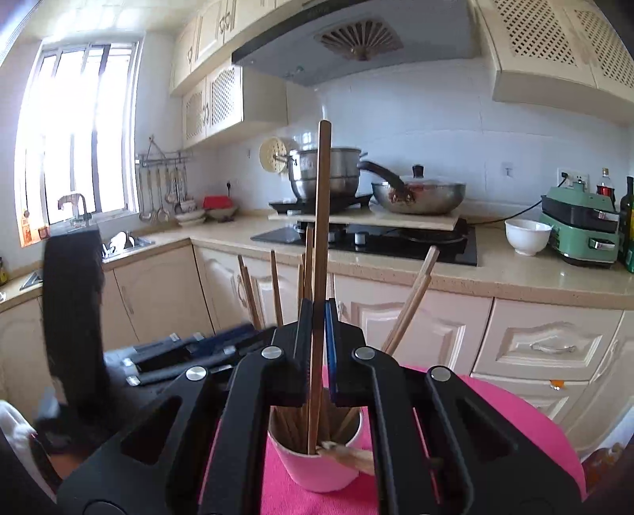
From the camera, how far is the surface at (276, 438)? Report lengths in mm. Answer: 144 mm
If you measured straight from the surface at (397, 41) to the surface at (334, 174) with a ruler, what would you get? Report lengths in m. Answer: 0.607 m
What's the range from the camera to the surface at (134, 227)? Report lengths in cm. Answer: 122.9 cm
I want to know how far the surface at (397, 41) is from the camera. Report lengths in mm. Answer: 649 mm
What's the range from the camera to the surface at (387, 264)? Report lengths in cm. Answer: 55.1 cm
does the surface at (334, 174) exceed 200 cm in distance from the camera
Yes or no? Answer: No
